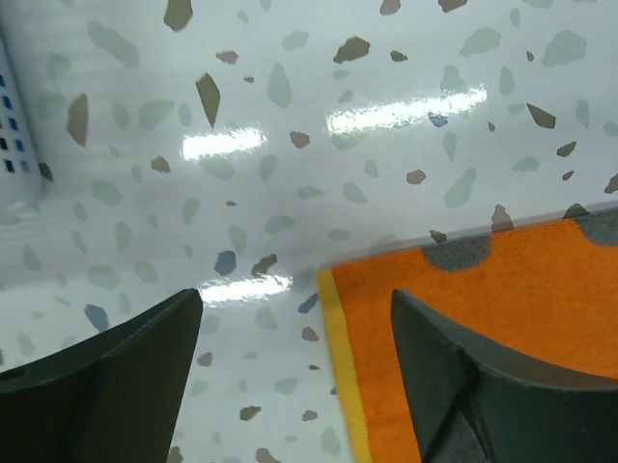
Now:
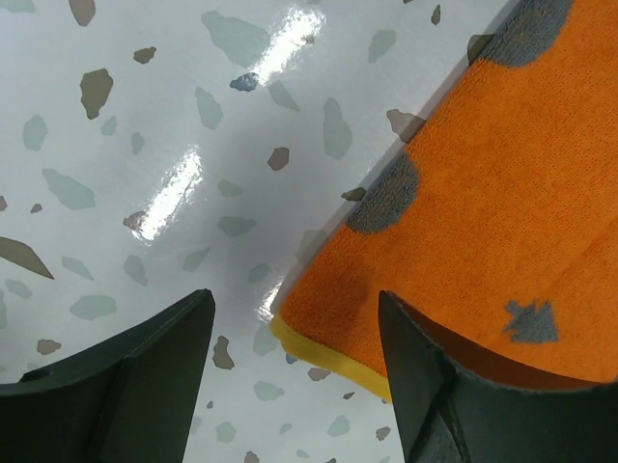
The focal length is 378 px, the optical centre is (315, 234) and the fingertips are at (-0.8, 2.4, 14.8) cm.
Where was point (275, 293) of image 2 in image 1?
[337, 255]
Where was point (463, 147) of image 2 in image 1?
[524, 260]
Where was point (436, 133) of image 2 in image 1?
[517, 239]
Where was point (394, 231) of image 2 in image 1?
[445, 277]
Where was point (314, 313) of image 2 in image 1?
[357, 287]
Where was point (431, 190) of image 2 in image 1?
[485, 270]
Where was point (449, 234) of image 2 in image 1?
[472, 308]
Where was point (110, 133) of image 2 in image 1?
[337, 78]
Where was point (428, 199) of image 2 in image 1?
[479, 274]
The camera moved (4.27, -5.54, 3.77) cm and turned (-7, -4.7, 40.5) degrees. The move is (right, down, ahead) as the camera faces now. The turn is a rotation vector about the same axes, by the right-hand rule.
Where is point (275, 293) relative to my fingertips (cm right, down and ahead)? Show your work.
Same point in image 1: (337, 255)
Lens distortion: small
Corrected for the turn = (337, 255) rotated by (7, 4.7, -40.5) degrees = (359, 182)
Shift in y = 182 - 293 = -111 px
Pixels from centre = 182 - 234 = -52 px
Depth = (focal length · move down - pixels from centre · move ahead) / shift = (378 · (-5.54) - (-52) · 3.77) / (-111) = (-2094.12 - (-196.04)) / (-111) = -1898.08 / (-111) = 17.1 cm
Right of the camera = (x - centre x) · depth / focal length = (275 - 315) · 17.1 / 378 = -1.8 cm
Down from the camera = (y - centre y) · depth / focal length = (293 - 234) · 17.1 / 378 = 2.7 cm
From the fingertips = (right, down, depth) - fingertips = (-1.8, 2.7, 17.1) - (-0.8, 2.4, 14.8) = (-1.0, 0.3, 2.3) cm
If I closed now, would that point be between the fingertips? maybe
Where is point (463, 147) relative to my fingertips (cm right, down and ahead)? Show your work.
Same point in image 1: (524, 260)
Lens distortion: small
Corrected for the turn = (524, 260) rotated by (7, 4.7, -40.5) degrees = (517, 54)
Shift in y = 54 - 147 = -93 px
Pixels from centre = 54 - 234 = -180 px
Depth = (focal length · move down - pixels from centre · move ahead) / shift = (378 · (-5.54) - (-180) · 3.77) / (-93) = (-2094.12 - (-678.6)) / (-93) = -1415.52 / (-93) = 15.2 cm
Right of the camera = (x - centre x) · depth / focal length = (463 - 315) · 15.2 / 378 = 6.0 cm
Down from the camera = (y - centre y) · depth / focal length = (147 - 234) · 15.2 / 378 = -3.5 cm
From the fingertips = (right, down, depth) - fingertips = (6.0, -3.5, 15.2) - (-0.8, 2.4, 14.8) = (6.8, -5.9, 0.4) cm
If I closed now, would that point be between the fingertips? no
